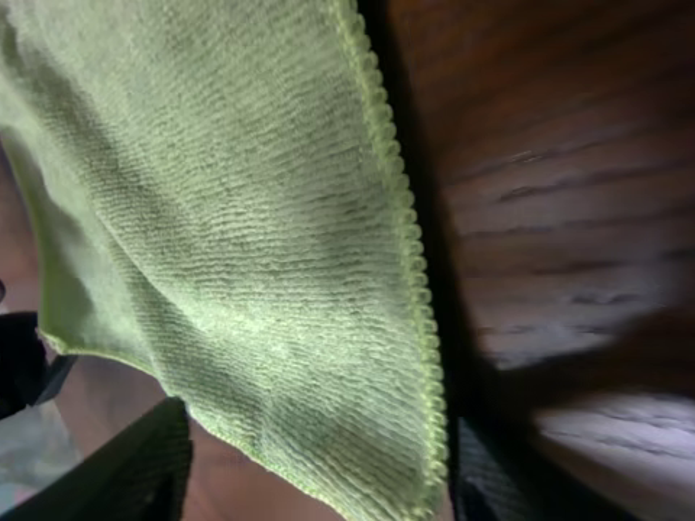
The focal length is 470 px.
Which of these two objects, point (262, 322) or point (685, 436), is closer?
point (685, 436)

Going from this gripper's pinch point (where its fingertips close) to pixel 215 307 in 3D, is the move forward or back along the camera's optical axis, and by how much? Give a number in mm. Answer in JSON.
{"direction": "forward", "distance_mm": 42}

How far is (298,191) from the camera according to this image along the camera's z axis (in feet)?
0.314

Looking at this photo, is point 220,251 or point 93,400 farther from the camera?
point 93,400

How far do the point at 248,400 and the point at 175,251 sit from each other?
0.053 m

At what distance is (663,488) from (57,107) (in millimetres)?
202

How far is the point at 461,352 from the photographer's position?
0.288 feet

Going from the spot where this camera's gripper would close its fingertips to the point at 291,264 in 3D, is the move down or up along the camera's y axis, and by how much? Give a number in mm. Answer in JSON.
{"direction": "up", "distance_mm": 34}

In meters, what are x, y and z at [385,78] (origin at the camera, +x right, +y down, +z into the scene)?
(0.006, -0.029, 0.076)

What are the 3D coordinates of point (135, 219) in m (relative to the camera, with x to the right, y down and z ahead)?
(-0.070, -0.014, 0.150)

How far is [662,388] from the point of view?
0.216ft

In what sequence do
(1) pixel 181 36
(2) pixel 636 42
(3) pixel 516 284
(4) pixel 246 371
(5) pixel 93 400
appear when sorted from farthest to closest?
1. (5) pixel 93 400
2. (4) pixel 246 371
3. (1) pixel 181 36
4. (3) pixel 516 284
5. (2) pixel 636 42

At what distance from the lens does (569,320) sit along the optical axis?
7.1cm

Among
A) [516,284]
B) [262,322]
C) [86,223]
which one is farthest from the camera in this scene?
[86,223]

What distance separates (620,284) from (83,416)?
628mm

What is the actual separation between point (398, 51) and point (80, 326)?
267 mm

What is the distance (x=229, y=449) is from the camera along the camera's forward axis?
20.3 centimetres

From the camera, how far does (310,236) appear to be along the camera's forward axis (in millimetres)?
98

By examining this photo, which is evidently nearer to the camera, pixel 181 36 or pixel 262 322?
pixel 181 36

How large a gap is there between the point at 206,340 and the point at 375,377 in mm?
87

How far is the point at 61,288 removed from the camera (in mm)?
271

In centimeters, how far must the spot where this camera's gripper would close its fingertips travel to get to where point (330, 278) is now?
3.1

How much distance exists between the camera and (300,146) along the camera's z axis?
0.090 meters

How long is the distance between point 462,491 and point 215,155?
0.295 ft

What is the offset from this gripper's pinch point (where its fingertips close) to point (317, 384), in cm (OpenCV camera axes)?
(0.0, -0.3, 2.4)

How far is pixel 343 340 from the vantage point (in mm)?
104

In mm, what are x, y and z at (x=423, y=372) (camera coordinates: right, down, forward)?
(14, 20, 86)
